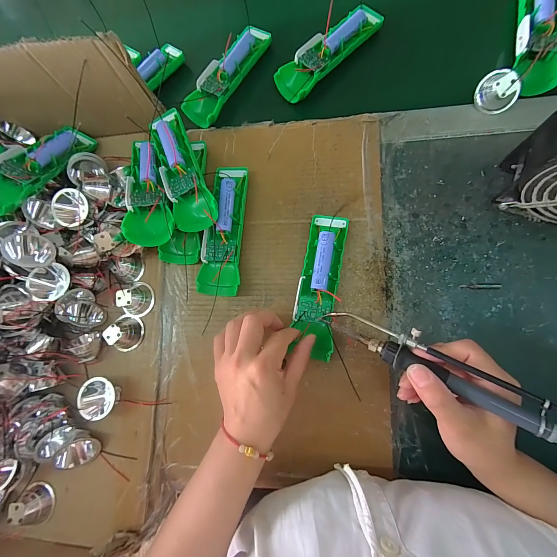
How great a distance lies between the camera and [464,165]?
12.68 inches

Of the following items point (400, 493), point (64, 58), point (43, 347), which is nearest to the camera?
point (400, 493)

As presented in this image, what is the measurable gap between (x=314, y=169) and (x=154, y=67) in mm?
268

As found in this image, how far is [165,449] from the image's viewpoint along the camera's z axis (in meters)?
0.320

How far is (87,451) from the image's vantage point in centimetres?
30.4

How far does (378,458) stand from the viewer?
0.955 ft

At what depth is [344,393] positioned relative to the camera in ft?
1.019

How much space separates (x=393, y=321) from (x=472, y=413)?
0.391 feet

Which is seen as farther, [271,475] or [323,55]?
[323,55]

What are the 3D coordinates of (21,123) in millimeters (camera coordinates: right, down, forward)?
(-336, -203, 367)

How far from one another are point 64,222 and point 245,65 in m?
0.304

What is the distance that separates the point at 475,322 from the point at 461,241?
0.298 feet

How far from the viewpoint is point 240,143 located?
369 millimetres

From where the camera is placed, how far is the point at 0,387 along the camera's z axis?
0.293m

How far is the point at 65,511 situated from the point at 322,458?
285mm

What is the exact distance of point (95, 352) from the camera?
33.5 cm

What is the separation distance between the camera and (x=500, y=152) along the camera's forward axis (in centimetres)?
31.2

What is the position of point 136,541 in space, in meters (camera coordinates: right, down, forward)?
(-0.143, 0.265, 0.284)

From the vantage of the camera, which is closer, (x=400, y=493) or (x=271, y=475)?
(x=400, y=493)

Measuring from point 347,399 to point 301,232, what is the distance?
199 millimetres

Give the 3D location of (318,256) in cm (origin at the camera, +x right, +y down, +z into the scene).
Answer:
(4.4, -2.4, 30.7)

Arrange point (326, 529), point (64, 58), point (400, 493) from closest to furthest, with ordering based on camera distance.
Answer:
point (326, 529) → point (400, 493) → point (64, 58)

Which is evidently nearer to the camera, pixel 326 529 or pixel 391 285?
pixel 326 529
